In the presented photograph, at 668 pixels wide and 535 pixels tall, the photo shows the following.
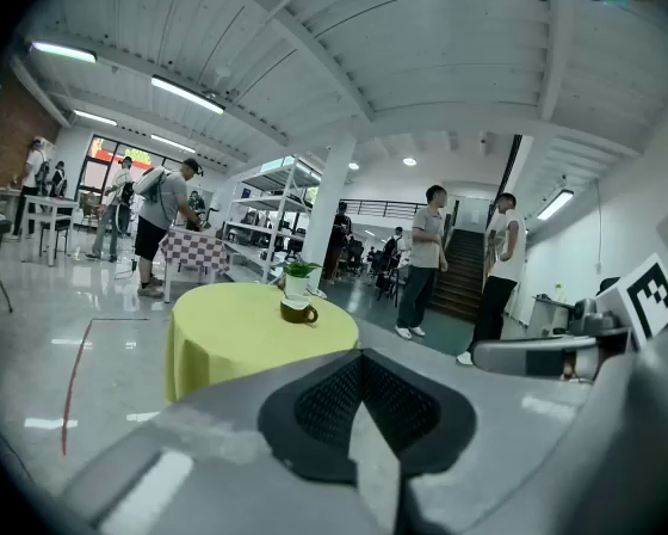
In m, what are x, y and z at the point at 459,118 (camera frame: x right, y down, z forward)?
(1.238, -1.502, 1.209)

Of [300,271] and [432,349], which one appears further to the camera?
[432,349]

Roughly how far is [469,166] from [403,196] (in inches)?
105.67

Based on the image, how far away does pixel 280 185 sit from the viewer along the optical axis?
2881mm

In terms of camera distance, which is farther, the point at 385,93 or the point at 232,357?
the point at 385,93

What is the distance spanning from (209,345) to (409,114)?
98.77 inches

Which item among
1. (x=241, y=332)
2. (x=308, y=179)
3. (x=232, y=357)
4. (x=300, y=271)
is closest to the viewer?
(x=232, y=357)

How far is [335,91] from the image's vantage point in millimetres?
1626

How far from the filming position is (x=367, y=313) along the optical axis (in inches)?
93.19

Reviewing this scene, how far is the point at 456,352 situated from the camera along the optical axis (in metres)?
1.53

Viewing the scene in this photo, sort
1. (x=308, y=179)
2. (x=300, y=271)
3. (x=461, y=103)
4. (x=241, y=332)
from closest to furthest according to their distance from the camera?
(x=241, y=332) < (x=300, y=271) < (x=461, y=103) < (x=308, y=179)

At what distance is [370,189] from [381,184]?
51.6cm

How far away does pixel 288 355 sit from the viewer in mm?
383

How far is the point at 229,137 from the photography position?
3294 mm

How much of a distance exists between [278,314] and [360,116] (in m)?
2.37

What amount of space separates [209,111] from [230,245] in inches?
101.22

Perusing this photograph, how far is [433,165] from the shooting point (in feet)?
18.07

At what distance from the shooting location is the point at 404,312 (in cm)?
176.2

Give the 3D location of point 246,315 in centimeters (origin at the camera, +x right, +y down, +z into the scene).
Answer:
(-26.6, 14.7, 51.9)

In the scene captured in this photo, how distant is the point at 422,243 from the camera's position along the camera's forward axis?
162.1 cm

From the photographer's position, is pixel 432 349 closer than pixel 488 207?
Yes

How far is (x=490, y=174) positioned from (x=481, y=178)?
0.37m

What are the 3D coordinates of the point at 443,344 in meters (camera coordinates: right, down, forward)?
(1.175, 0.868, 1.692)
